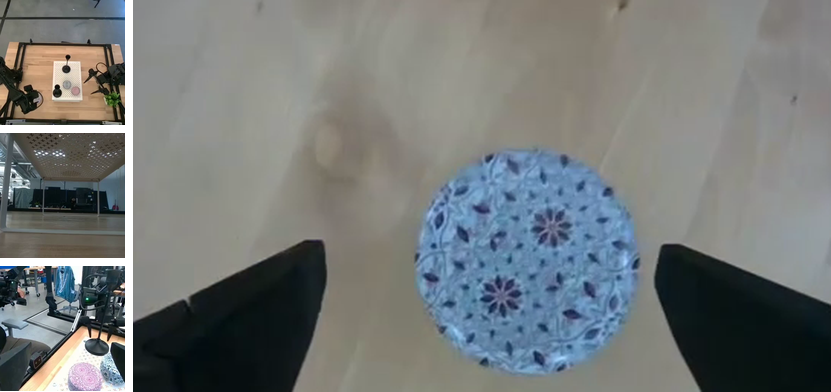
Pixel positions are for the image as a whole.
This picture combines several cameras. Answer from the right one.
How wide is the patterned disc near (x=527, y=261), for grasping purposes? about 6 centimetres
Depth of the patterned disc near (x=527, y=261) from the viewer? about 14 centimetres
